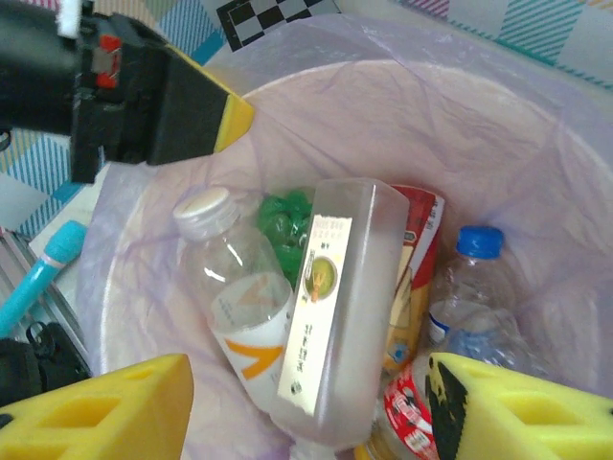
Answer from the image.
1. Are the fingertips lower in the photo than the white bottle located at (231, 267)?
Yes
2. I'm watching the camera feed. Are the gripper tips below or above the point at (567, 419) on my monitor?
Above
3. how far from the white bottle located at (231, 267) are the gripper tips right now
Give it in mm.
167 mm
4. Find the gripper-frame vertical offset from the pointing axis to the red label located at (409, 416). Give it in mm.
Down 141 mm
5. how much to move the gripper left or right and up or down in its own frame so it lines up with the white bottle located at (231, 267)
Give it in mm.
Left 50 mm, down 61 mm
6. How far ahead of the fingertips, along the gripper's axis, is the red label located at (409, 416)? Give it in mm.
96 mm
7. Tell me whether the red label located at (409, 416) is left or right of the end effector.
Right
